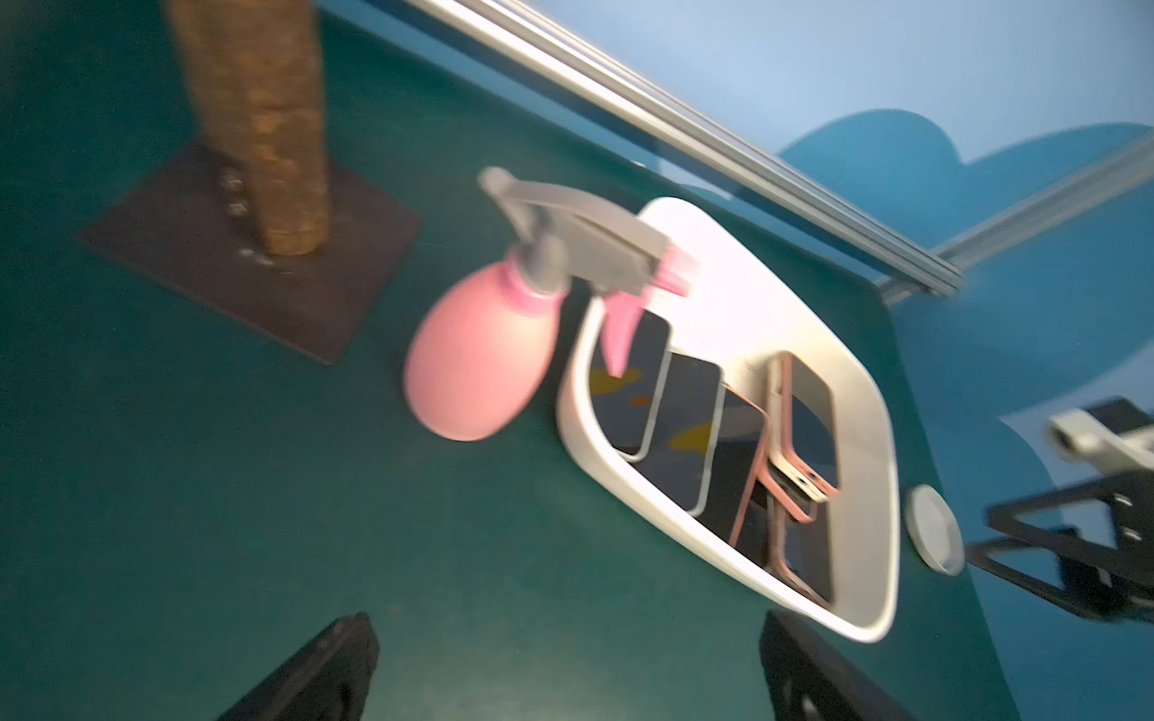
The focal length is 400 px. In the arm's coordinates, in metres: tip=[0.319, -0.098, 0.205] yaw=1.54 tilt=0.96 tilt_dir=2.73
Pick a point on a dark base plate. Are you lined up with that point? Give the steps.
Dark base plate: at (187, 250)
Where the gripper would land if lowered straight down: (426, 581)
Offset right in the picture ≈ -0.164 m
Offset up in the picture ≈ 0.175 m
Picture right, in the arm's axes = (cos(yaw), sin(yaw)) = (cos(1.54), sin(1.54)) = (0.031, 1.000)
Picture up, in the arm's axes = (-sin(yaw), cos(yaw)) = (-1.000, 0.031)
Move = offset right × picture right + offset up × picture up = -0.164 × (0.031, 1.000) + 0.175 × (-1.000, 0.031) = (-0.180, -0.159) m
New position = tip + move = (0.319, -0.098) + (-0.180, -0.159) = (0.139, -0.257) m
Distance to move = √((-0.180)² + (-0.159)²) = 0.240 m
Lined up (within 0.02 m)? 0.240 ≥ 0.02, so no
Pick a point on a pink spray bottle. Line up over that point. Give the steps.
Pink spray bottle: at (476, 368)
Where the gripper would land if lowered straight down: (426, 581)
Offset right in the picture ≈ -0.002 m
Offset up in the picture ≈ 0.100 m
Picture right, in the arm's axes = (cos(yaw), sin(yaw)) = (cos(1.54), sin(1.54)) = (0.031, 1.000)
Picture up, in the arm's axes = (-sin(yaw), cos(yaw)) = (-1.000, 0.031)
Move = offset right × picture right + offset up × picture up = -0.002 × (0.031, 1.000) + 0.100 × (-1.000, 0.031) = (-0.100, 0.001) m
New position = tip + move = (0.319, -0.098) + (-0.100, 0.001) = (0.219, -0.097) m
Distance to move = √((-0.100)² + 0.001²) = 0.100 m
Lined up to begin with (within 0.02 m)? 0.100 ≥ 0.02, so no
